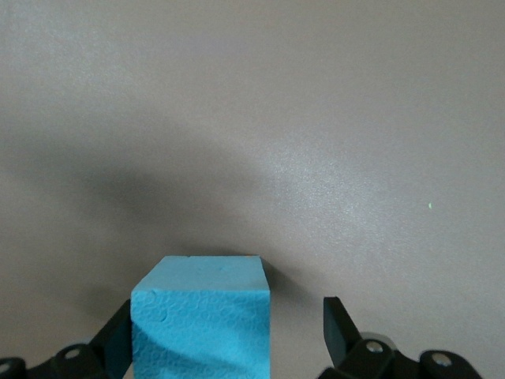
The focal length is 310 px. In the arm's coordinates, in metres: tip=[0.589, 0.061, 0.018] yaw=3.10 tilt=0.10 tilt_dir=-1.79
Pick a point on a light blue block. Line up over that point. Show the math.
Light blue block: at (200, 308)
Going straight down, the gripper lands at: (234, 301)
Gap right in the picture ≈ -0.012 m
Gap up in the picture ≈ 0.013 m, after correcting for the viewing angle (in raw pixels, the point is below the landing spot)
Picture right, in the arm's axes = (cos(yaw), sin(yaw)) = (cos(3.10), sin(3.10)) = (-0.999, 0.042)
Picture up, in the arm's axes = (-sin(yaw), cos(yaw)) = (-0.042, -0.999)
Move = gap right × picture right + gap up × picture up = -0.012 × (-0.999, 0.042) + 0.013 × (-0.042, -0.999) = (0.011, -0.013) m
Target = tip + move = (0.589, 0.061) + (0.011, -0.013) = (0.600, 0.048) m
Distance to move = √(0.011² + (-0.013)²) = 0.017 m
Already lined up (within 0.02 m)? 0.017 < 0.02, so yes
